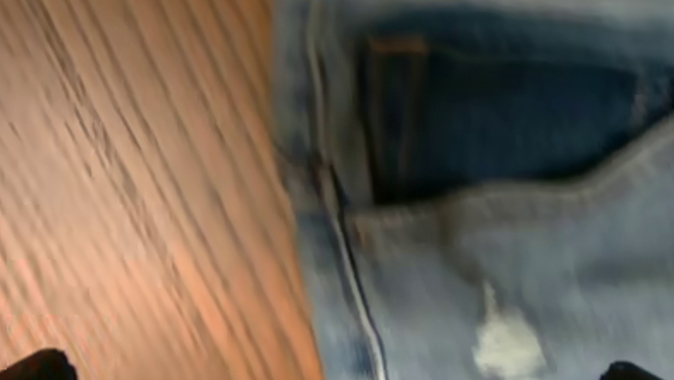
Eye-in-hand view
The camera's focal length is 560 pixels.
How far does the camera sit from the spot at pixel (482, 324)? 6.4 inches
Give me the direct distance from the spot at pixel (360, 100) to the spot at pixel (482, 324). 2.9 inches
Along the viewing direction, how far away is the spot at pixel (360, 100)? 5.6 inches
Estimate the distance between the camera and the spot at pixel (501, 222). 6.0 inches
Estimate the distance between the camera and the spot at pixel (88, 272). 6.3 inches
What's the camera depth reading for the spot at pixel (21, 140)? 5.8 inches
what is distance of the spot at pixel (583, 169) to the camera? 5.8 inches
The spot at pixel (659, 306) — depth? 6.3 inches
